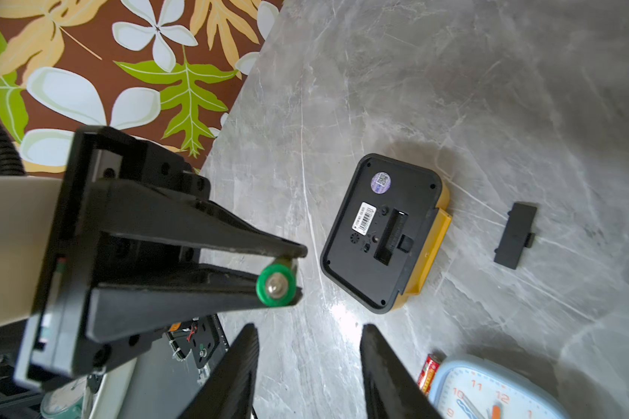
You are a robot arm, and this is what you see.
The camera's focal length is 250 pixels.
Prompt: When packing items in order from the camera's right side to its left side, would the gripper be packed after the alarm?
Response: Yes

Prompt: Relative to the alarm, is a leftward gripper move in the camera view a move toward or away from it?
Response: Away from

